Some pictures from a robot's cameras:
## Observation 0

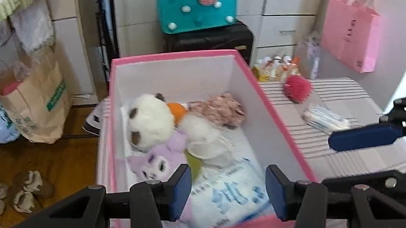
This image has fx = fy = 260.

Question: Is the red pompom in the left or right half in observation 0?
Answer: Right

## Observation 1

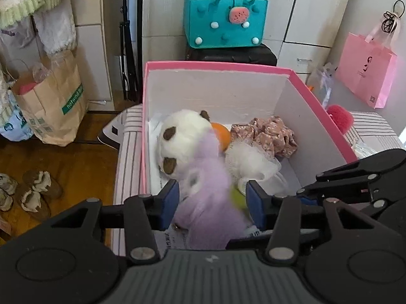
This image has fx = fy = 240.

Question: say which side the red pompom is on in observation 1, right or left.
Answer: Right

